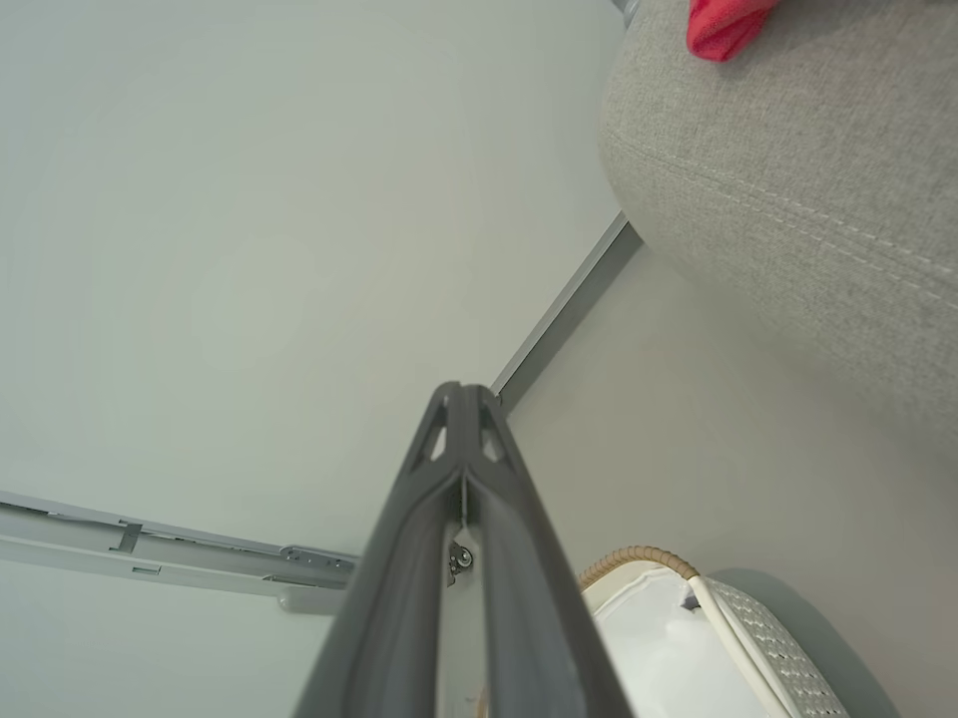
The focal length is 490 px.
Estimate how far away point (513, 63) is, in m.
0.538
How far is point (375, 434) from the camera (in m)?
0.785
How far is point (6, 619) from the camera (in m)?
0.557
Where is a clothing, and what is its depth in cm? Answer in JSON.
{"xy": [721, 29], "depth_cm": 19.7}
